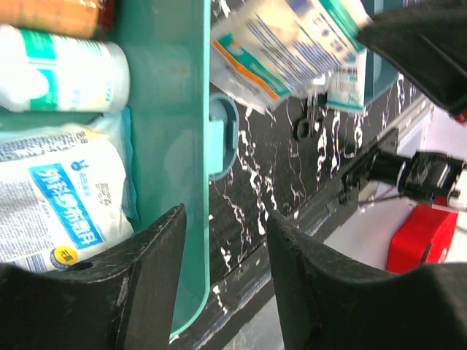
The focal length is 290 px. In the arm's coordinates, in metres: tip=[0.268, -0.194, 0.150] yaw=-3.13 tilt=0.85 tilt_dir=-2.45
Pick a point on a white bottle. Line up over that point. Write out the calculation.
White bottle: at (51, 72)
Where the gripper would land: (124, 155)
Offset right in the picture ≈ -0.050 m
Offset up in the picture ≈ 0.070 m
Picture right, in the arm's axes = (cos(yaw), sin(yaw)) = (cos(-3.13), sin(-3.13)) = (-1.000, -0.012)
Picture up, in the arm's axes = (-sin(yaw), cos(yaw)) = (0.012, -1.000)
Move = offset right * picture right + offset up * picture up = -0.050 * (-1.000, -0.012) + 0.070 * (0.012, -1.000) = (0.051, -0.069) m
Goal = tip + move = (0.268, -0.194) + (0.051, -0.069) = (0.319, -0.263) m
Distance to move = sqrt(0.051^2 + (-0.069)^2) = 0.086 m
Lined up to begin with (within 0.02 m)? 0.086 >= 0.02, so no
